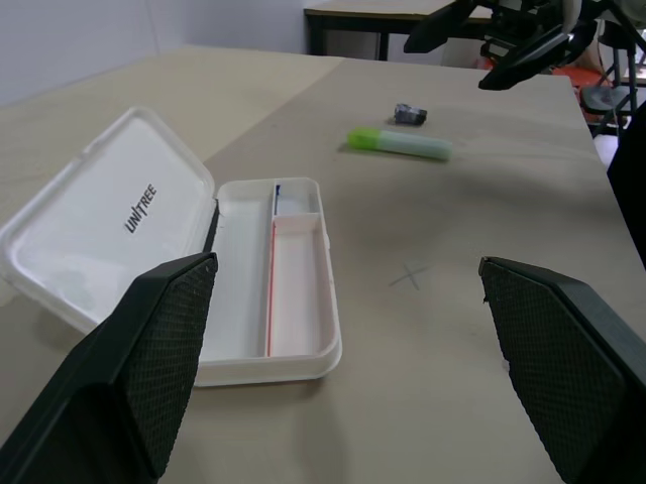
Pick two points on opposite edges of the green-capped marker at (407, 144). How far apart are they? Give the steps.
Actual size ≈ 10.3 cm
Opposite edges: (347, 136), (451, 151)
Apparent size = √((451 - 347)² + (151 - 136)²) = 105 px
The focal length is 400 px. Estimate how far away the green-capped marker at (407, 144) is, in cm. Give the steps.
Depth = focal length × actual size / apparent size = 400 × 10.3 / 105 = 39.2 cm
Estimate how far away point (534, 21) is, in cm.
28.4
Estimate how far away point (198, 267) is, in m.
0.091
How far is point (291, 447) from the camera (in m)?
0.162
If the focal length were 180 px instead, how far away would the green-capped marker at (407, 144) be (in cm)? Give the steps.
Depth = focal length × actual size / apparent size = 180 × 10.3 / 105 = 17.7 cm
